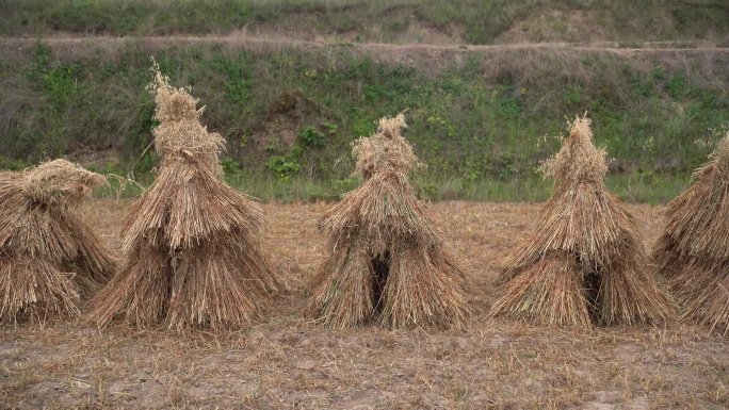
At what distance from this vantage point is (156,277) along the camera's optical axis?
770 cm

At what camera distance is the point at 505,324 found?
7.79 metres

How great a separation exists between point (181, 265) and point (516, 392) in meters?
3.54

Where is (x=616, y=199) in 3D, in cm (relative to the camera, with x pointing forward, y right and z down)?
(822, 277, -6)

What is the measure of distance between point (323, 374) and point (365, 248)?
1454 mm

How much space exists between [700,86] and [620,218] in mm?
13238

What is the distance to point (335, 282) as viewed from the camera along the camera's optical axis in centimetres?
775

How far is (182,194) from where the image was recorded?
7492mm

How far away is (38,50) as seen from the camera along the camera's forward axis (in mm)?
19031

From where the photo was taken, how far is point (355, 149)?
8.30 m

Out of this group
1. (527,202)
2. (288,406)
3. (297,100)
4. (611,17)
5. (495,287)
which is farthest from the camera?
(611,17)

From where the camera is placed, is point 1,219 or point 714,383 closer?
point 714,383

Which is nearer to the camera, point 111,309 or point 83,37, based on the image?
point 111,309

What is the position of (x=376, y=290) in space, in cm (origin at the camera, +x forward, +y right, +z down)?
(804, 13, 92)

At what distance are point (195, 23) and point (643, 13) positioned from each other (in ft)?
48.3

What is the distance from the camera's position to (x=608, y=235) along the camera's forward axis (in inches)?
299

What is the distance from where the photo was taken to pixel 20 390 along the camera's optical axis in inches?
251

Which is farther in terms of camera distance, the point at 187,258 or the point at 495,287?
the point at 495,287

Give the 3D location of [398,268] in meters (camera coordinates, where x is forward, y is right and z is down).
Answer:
(7.69, 0.35, 0.66)

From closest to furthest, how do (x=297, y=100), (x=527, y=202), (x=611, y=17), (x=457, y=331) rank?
(x=457, y=331)
(x=527, y=202)
(x=297, y=100)
(x=611, y=17)

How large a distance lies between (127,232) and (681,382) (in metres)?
5.53

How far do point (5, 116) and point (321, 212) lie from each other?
9.04 metres

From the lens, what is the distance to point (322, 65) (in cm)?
1936
